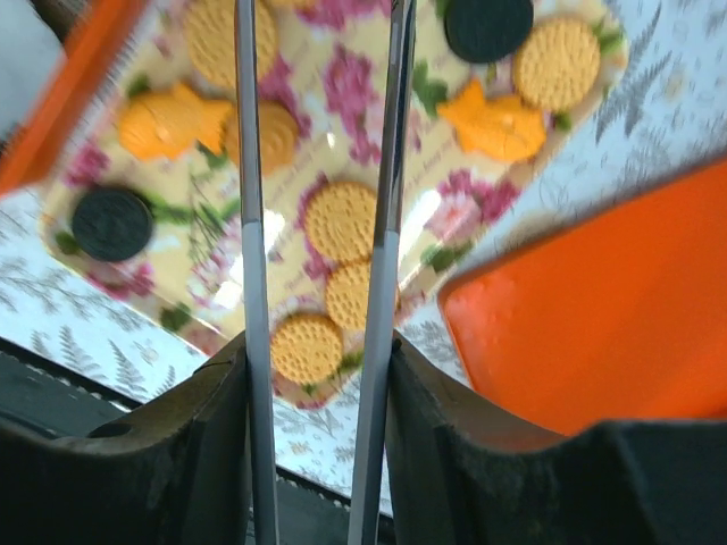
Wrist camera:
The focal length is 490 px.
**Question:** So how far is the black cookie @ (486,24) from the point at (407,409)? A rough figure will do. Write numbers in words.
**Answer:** Twenty-four centimetres.

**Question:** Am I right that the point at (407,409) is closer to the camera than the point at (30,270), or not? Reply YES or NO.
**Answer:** YES.

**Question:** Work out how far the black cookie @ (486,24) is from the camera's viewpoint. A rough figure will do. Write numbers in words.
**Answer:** Twenty-seven centimetres.

